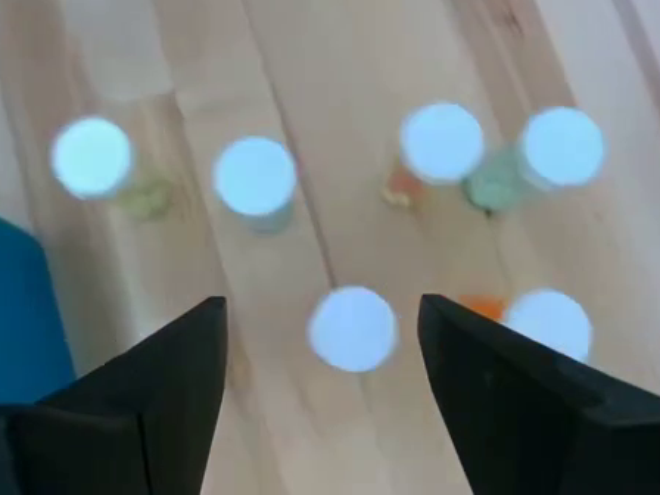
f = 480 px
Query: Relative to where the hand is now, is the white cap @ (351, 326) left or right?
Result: Right for the white cap @ (351, 326).
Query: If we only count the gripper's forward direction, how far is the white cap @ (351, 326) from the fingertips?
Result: 3.6cm forward.
